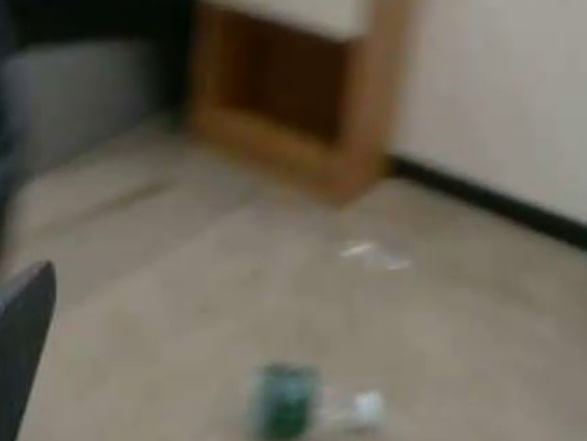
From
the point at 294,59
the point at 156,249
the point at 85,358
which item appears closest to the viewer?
the point at 85,358

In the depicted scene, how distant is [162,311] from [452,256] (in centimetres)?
64.4

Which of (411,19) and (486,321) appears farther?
(411,19)

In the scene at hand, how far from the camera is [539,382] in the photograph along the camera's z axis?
1027mm

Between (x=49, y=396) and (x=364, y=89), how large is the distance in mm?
871

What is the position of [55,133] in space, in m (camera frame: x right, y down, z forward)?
(-0.461, -0.126, 1.283)

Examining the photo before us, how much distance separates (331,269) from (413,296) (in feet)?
0.48

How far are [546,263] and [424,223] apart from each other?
0.26 metres

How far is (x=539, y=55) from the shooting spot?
4.977 feet

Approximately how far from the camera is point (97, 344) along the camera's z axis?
879 millimetres

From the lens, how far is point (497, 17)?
5.069 ft

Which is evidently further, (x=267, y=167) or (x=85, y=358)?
(x=267, y=167)

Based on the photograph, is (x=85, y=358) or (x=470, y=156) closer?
(x=85, y=358)

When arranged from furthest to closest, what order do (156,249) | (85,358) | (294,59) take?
(294,59) > (156,249) > (85,358)

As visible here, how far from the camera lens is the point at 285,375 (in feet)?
2.57

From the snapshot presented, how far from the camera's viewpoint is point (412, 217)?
4.906ft

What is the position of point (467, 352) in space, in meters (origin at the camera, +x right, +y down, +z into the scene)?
(0.268, 0.153, 1.060)

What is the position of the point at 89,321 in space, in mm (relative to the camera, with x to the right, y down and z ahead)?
(-279, 103, 916)

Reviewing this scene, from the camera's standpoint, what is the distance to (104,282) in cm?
100.4

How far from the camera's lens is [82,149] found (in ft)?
4.51

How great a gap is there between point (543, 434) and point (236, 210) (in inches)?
25.84

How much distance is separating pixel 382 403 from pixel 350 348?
0.11 metres

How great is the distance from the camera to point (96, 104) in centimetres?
139.3
